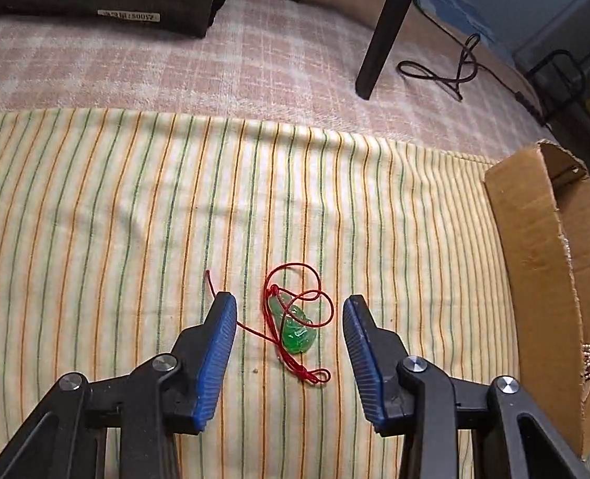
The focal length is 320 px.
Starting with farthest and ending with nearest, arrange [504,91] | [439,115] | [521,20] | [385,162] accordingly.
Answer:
[521,20], [504,91], [439,115], [385,162]

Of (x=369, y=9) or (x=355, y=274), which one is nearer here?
(x=355, y=274)

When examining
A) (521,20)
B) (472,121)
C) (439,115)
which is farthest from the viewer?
(521,20)

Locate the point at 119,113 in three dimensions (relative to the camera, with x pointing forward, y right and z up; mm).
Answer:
(142, -92, 65)

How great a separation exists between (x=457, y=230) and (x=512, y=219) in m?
0.06

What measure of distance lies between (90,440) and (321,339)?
0.369 feet

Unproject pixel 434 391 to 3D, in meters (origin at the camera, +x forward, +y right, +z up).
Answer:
(0.064, 0.033, -0.036)

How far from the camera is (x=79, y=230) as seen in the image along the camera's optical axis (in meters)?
0.12

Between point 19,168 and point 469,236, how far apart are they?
283mm

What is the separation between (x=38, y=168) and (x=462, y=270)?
0.26 m

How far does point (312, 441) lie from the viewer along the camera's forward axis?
0.13 metres

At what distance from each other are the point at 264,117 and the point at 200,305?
0.364 feet

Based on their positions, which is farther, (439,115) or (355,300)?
(439,115)

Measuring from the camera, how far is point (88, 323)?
11.3 cm

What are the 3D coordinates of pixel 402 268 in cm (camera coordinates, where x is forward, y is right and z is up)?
(17.9, 6.2, -1.7)

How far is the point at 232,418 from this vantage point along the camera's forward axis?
0.12m

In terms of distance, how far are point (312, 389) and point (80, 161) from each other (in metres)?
0.16

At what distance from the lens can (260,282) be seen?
14.7 centimetres

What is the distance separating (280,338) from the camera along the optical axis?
0.465ft

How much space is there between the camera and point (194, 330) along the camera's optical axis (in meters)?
0.10

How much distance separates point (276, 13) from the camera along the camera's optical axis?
0.22 m

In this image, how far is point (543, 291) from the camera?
17.8cm

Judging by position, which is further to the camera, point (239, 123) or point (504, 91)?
point (504, 91)
